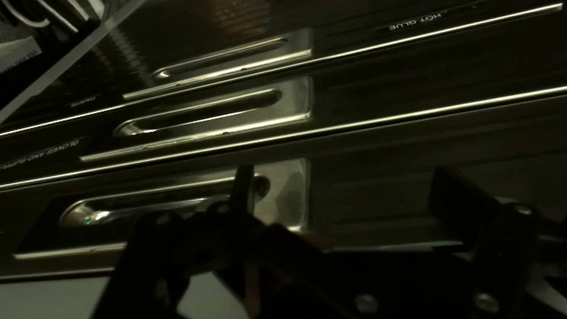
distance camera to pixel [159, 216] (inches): 4.1
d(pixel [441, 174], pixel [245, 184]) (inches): 3.6
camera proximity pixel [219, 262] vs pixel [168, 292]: pixel [168, 292]
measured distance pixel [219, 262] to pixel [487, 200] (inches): 4.1
